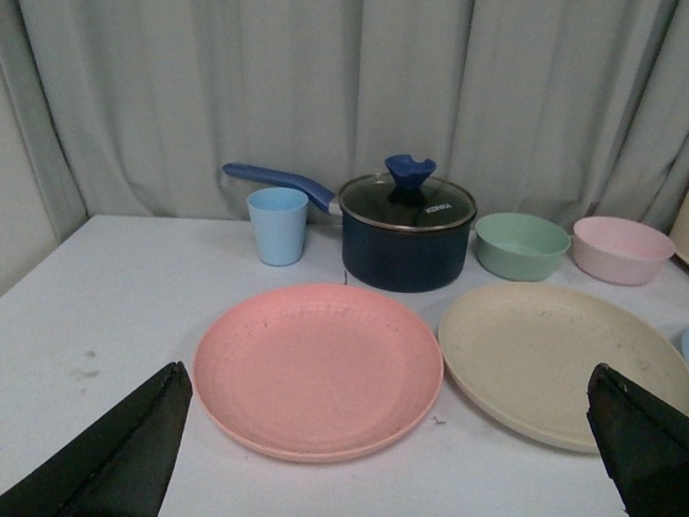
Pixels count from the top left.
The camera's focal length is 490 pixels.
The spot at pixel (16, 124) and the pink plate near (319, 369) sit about 18.6in from each other.
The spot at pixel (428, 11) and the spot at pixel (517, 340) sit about 14.9in from each other.
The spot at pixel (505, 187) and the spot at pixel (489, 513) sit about 17.9in from each other.
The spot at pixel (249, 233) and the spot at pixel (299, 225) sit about 4.9in from each other.
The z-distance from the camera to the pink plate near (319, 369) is 18.5in.
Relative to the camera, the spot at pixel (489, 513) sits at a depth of 13.8in.
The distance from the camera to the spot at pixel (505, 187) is 27.0in.
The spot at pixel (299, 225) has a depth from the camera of 24.4in.
